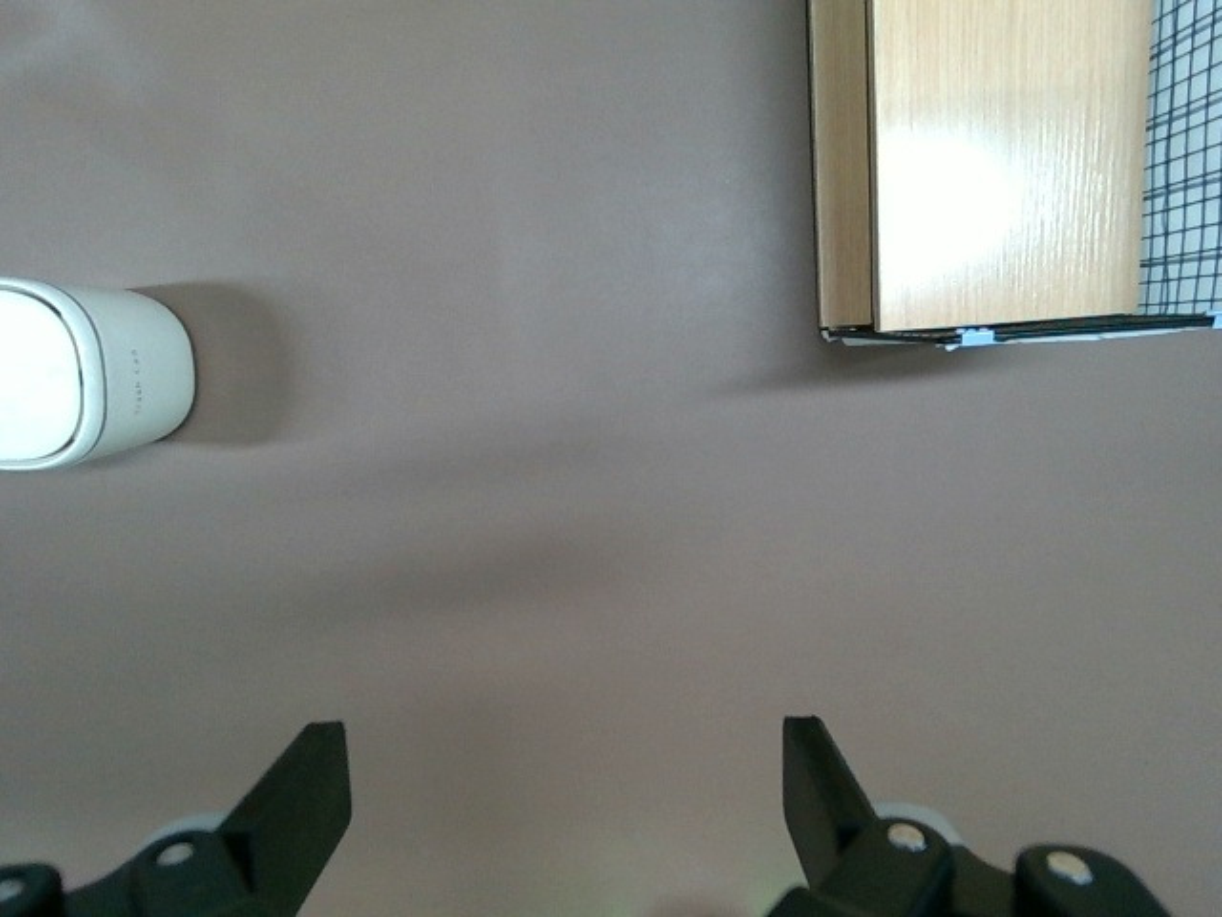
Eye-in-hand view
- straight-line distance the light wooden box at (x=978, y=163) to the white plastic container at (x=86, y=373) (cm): 58.6
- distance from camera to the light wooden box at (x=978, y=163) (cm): 43.7
